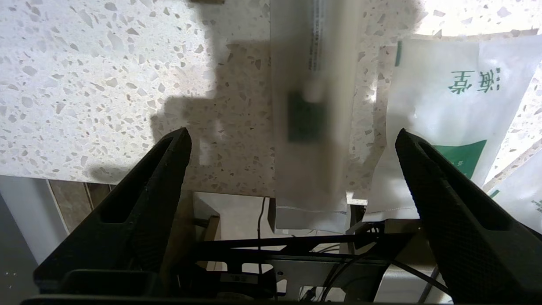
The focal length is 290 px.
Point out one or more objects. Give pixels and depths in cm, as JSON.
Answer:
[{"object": "green-label sachet", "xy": [437, 111], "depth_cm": 12.3}, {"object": "long pack", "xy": [312, 125], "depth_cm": 14.3}]

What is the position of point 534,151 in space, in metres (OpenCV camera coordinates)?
(0.138, 0.000, 0.147)

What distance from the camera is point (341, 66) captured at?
12.8cm

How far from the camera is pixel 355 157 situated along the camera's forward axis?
0.152 metres

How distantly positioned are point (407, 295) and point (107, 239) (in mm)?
333

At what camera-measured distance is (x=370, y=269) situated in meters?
0.294

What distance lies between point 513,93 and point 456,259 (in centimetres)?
8.2

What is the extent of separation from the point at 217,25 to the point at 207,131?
0.168 feet

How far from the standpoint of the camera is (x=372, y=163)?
15.3cm

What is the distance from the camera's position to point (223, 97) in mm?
138

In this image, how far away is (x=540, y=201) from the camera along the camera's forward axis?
0.154 m

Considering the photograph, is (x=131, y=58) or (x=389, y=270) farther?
(x=389, y=270)

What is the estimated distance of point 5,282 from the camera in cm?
57.5

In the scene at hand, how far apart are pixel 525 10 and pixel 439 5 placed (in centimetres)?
3.5

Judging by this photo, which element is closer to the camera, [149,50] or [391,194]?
[149,50]

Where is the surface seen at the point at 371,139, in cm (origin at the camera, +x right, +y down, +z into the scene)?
(5.2, -0.7, 14.7)

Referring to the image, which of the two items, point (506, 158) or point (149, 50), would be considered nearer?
point (149, 50)

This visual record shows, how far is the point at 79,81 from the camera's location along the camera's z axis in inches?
5.35
